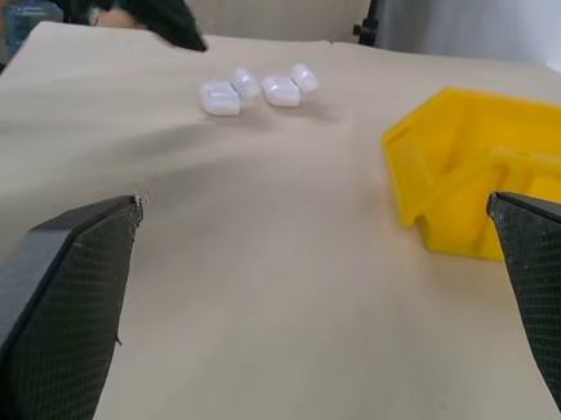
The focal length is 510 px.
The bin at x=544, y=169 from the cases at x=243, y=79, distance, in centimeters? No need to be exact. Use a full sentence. The bin at x=544, y=169 and the cases at x=243, y=79 are 33 centimeters apart.
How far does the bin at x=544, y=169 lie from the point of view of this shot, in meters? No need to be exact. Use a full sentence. The bin at x=544, y=169 appears at a camera distance of 0.29 meters.
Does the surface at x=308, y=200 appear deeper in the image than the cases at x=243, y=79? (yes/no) No
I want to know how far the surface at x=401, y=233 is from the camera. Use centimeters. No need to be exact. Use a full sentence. The distance between the lens and the surface at x=401, y=233 is 35 centimeters.
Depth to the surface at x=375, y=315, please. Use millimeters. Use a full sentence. Relative to the camera, the surface at x=375, y=315 sits at a depth of 276 millimeters.
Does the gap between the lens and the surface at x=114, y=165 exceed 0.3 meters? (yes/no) Yes
